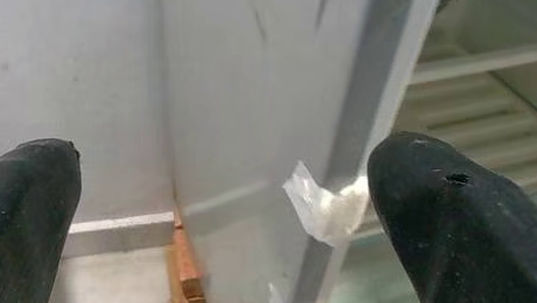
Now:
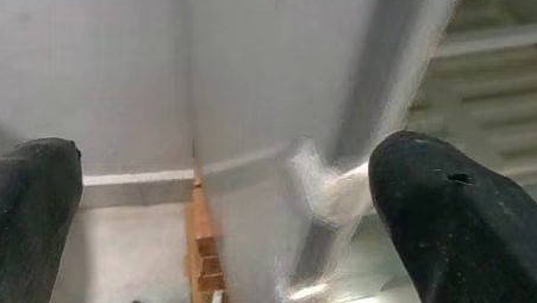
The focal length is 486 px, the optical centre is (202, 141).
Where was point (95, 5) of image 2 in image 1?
[72, 53]
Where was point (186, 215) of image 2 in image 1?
[167, 259]
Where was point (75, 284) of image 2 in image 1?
out of view
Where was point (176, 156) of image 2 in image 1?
[156, 200]
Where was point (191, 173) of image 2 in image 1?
[171, 215]
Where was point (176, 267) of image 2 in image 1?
out of view
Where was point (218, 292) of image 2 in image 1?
out of view
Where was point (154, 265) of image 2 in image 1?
out of view
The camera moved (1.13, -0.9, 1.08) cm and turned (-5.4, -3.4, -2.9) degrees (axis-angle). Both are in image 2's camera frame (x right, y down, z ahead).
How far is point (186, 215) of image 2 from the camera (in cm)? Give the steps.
Match in image 1: (167, 259)
Lens distortion: small
Without the rotation = (167, 259) rotated by (5.4, 3.4, 2.9) degrees = (192, 210)
Disparity in x = 192 − 186 = 6 px, too small to triangulate
Estimated depth ≈ 92.8 cm
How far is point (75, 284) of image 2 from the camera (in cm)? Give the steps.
Match in image 1: out of view, so can't triangulate
Estimated depth ≈ 85.8 cm
